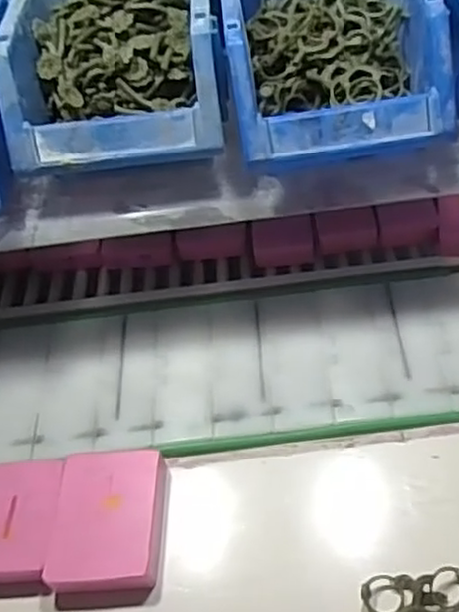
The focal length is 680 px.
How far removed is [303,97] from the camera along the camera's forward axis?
0.43m

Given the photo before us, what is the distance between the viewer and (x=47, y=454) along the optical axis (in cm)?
43.7

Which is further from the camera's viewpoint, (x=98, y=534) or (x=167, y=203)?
(x=167, y=203)

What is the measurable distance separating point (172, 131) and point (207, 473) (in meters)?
0.56

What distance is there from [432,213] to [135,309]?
0.760ft

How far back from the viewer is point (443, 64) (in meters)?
0.37

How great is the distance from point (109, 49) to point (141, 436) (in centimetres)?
23.4

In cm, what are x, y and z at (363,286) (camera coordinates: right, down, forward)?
(9.8, -1.4, 48.9)

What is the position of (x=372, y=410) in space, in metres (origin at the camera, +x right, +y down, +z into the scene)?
(0.091, 0.066, 0.422)

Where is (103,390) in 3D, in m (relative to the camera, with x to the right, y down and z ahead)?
(-0.083, 0.057, 0.462)

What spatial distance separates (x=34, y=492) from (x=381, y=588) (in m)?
0.21

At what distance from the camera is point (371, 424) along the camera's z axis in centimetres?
41.9

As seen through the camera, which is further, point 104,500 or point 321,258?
point 321,258

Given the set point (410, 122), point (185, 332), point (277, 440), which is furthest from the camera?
point (185, 332)

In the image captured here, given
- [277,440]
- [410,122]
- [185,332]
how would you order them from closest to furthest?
[410,122], [277,440], [185,332]

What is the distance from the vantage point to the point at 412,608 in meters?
0.34

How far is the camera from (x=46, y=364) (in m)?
0.48

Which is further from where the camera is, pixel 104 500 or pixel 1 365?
pixel 1 365

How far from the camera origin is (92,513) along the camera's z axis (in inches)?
15.45

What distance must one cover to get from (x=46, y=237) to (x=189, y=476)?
0.50 m

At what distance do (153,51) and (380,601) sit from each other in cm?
33.9

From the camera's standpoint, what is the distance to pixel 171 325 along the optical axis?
0.49m

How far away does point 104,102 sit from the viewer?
16.51 inches
